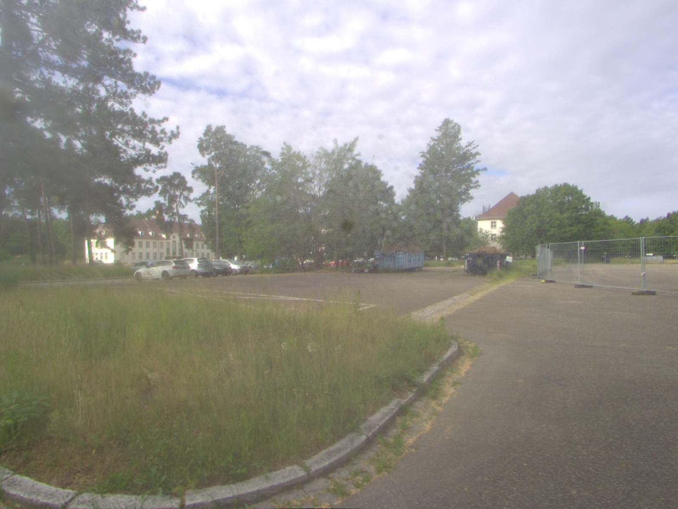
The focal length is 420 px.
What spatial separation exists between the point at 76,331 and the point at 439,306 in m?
10.5

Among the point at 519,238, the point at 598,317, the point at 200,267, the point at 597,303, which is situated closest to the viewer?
the point at 598,317

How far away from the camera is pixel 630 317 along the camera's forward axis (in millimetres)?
10410

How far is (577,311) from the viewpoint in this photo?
11.5 metres

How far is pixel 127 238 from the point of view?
42510 mm

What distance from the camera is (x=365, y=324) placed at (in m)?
7.51

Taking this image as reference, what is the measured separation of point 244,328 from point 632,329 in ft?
25.8

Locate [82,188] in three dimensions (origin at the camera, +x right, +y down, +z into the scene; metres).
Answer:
(-12.70, -3.16, 19.88)

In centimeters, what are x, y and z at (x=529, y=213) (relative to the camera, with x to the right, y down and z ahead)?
(3166, -662, 7190)

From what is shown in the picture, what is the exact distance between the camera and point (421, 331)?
7.25 meters

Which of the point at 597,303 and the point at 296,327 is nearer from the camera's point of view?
the point at 296,327

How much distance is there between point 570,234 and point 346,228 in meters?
68.0

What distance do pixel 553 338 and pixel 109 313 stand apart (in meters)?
7.73

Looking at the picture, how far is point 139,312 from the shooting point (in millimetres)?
5644

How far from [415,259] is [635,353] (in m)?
29.7

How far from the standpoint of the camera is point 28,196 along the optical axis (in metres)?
63.2

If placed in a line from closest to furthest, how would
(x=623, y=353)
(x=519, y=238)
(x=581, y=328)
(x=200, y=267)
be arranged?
1. (x=623, y=353)
2. (x=581, y=328)
3. (x=200, y=267)
4. (x=519, y=238)

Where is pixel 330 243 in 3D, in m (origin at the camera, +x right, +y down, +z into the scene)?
(-0.66, -0.83, 31.93)

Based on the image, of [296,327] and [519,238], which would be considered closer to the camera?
[296,327]

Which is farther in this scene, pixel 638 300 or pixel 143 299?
pixel 638 300

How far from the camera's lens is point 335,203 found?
31.7 meters

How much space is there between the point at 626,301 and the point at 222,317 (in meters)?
13.4

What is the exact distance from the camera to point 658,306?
41.4 feet
